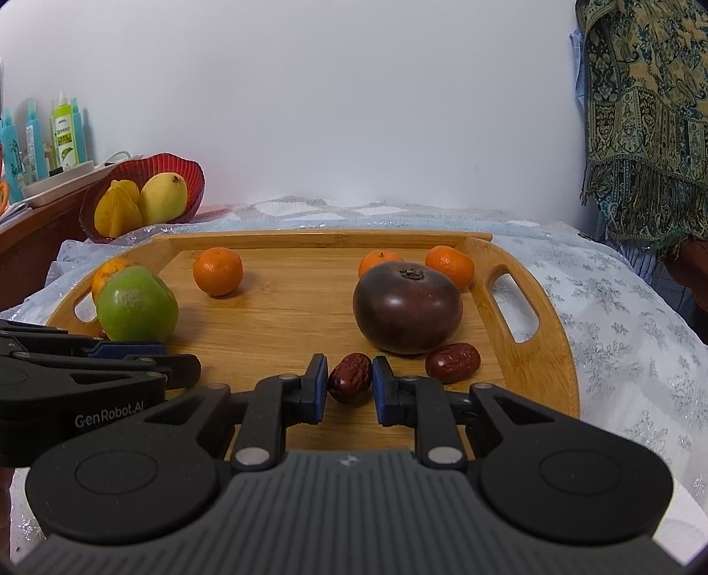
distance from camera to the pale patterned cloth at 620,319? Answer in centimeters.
22.9
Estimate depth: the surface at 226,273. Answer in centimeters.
24.4
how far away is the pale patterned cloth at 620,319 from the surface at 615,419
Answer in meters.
0.136
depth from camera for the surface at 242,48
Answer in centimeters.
49.0
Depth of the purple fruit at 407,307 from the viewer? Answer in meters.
0.174
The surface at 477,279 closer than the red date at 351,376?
No
